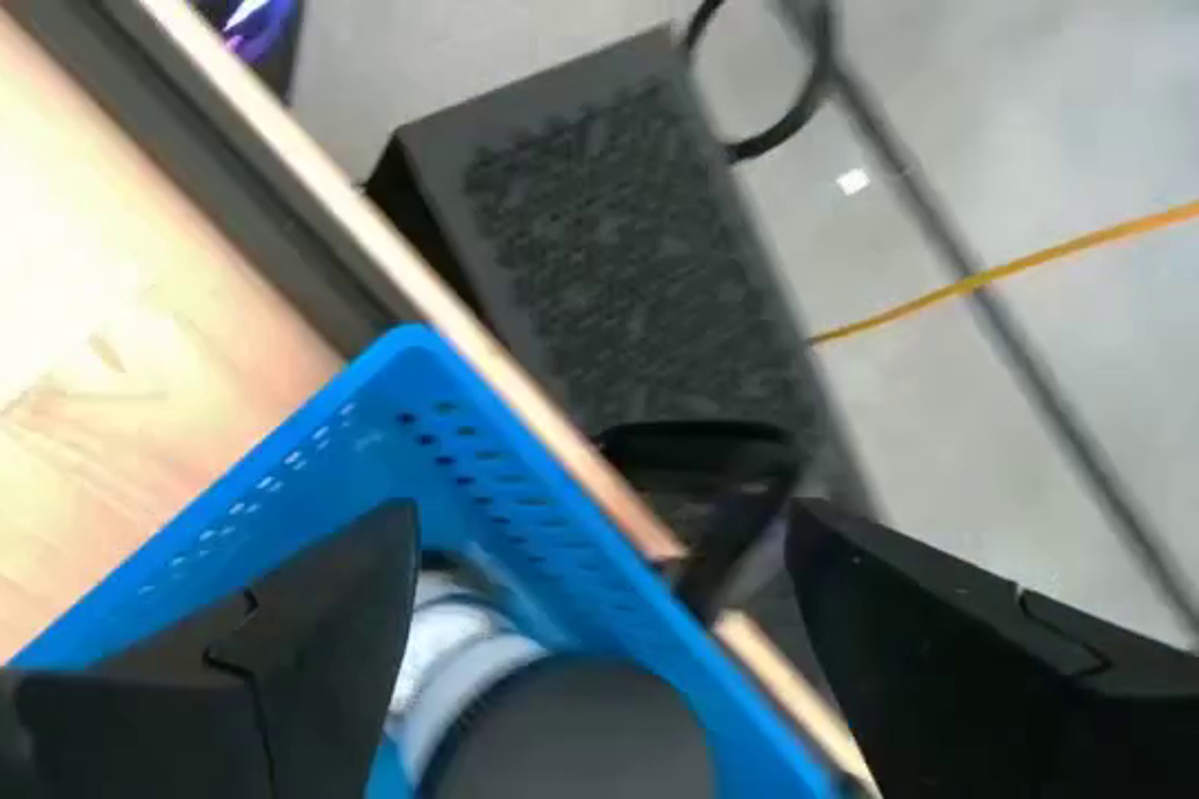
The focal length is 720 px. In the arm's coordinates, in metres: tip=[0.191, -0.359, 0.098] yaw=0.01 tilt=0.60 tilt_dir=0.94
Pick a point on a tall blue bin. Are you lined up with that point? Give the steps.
Tall blue bin: pixel (407, 431)
Where the gripper would land if lowered straight down: (449, 507)
Gap right in the picture ≈ -0.013 m
Gap up in the picture ≈ 0.019 m
Picture right, in the arm's axes = (cos(yaw), sin(yaw)) = (cos(0.01), sin(0.01)) = (1.000, 0.010)
Picture up, in the arm's axes = (-sin(yaw), cos(yaw)) = (-0.010, 1.000)
Move = gap right × picture right + gap up × picture up = -0.013 × (1.000, 0.010) + 0.019 × (-0.010, 1.000) = (-0.013, 0.019) m
Goal = tip + move = (0.191, -0.359) + (-0.013, 0.019) = (0.178, -0.340) m
Distance to move = √((-0.013)² + 0.019²) = 0.023 m
Lined up (within 0.02 m)? 0.023 ≥ 0.02, so no
